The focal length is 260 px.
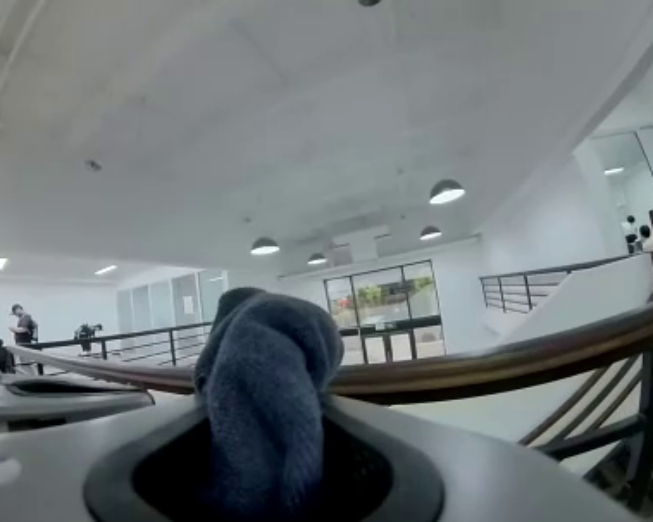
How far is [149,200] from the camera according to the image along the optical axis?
3.44 metres

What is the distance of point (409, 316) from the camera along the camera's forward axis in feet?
25.75

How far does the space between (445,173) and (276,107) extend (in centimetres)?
367.8

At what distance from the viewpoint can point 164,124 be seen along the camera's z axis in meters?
2.61

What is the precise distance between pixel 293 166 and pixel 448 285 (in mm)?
5673

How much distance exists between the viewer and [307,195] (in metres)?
5.30

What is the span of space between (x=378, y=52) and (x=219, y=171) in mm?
2807

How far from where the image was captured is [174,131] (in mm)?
2774

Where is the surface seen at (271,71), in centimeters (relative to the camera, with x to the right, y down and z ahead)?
(-51.9, -207.4, 244.9)

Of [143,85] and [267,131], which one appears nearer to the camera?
[143,85]

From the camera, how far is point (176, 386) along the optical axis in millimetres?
581

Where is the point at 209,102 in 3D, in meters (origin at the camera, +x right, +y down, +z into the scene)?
(-1.291, -1.879, 2.570)

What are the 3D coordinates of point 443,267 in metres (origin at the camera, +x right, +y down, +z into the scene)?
(3.425, 0.190, 7.565)

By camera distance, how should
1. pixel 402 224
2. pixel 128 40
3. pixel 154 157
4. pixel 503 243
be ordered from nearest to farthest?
pixel 128 40
pixel 154 157
pixel 503 243
pixel 402 224

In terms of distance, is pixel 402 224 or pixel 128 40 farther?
pixel 402 224

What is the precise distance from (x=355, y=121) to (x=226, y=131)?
1.82 metres

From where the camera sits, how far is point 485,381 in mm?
396

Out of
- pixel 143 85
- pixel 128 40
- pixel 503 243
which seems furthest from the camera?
pixel 503 243

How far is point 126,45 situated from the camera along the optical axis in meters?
1.53

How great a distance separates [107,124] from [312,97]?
2528 millimetres

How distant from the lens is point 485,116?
3545 millimetres

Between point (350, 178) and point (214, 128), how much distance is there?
2.77 meters

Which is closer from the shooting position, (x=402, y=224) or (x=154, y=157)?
(x=154, y=157)
